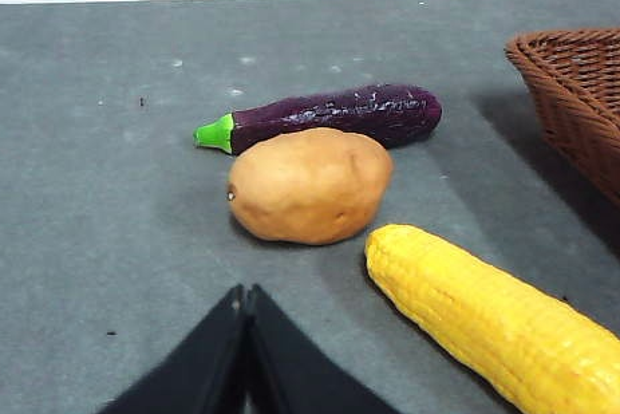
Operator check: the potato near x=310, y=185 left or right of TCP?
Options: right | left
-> right
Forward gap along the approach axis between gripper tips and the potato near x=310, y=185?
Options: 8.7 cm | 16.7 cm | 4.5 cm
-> 16.7 cm
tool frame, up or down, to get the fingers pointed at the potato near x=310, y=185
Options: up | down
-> down
